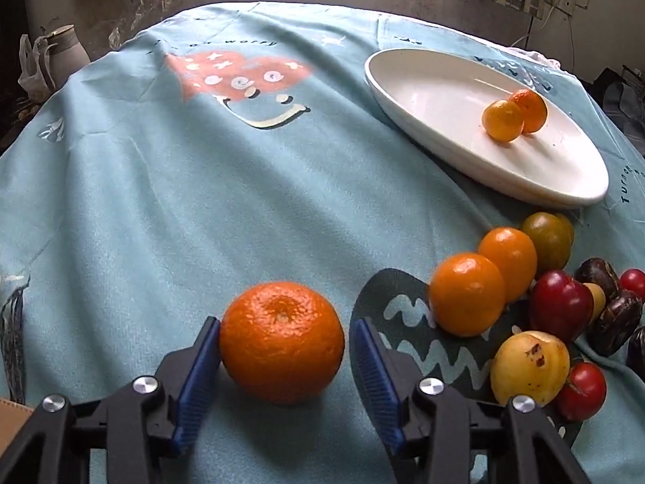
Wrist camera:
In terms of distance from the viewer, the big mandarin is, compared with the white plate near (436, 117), closer.
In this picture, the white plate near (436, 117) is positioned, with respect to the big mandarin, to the right.
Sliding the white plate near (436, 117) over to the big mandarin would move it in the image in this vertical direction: down.
